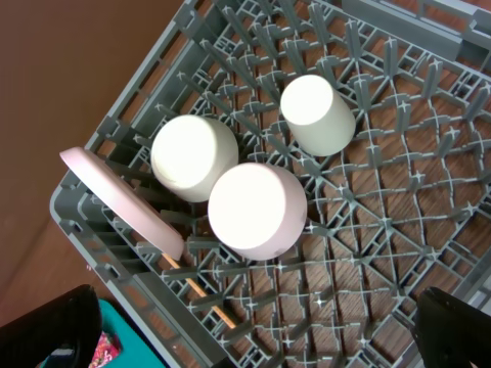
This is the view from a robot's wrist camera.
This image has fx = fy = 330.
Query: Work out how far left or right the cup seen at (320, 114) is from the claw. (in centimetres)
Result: right: 6.3 cm
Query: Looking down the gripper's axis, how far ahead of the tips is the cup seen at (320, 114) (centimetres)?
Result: 26.4 cm
